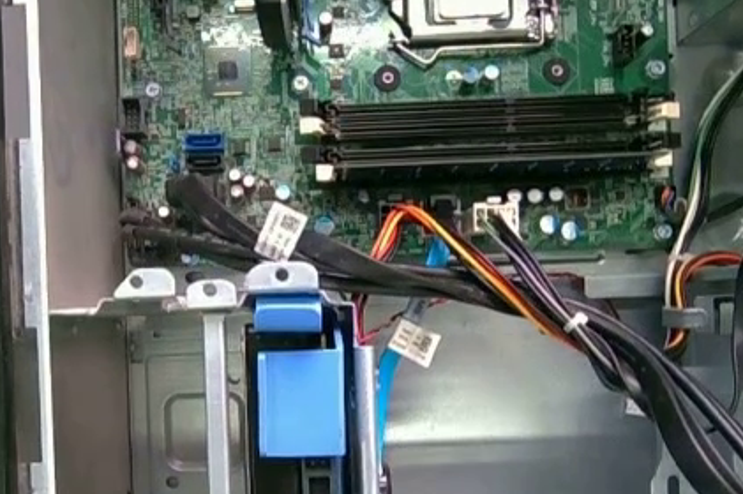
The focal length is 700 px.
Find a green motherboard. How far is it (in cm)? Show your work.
Location: (198, 67)
Edges: (122, 67), (667, 67)
Span in pixels = 667 - 122 = 545 px
Actual span: about 24.1 cm
Distance = focal length * actual span / span in pixels = 700 * 24.1 / 545 = 31.0 cm
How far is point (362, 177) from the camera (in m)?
0.298
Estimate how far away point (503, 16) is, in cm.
30.4
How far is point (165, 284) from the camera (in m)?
0.172
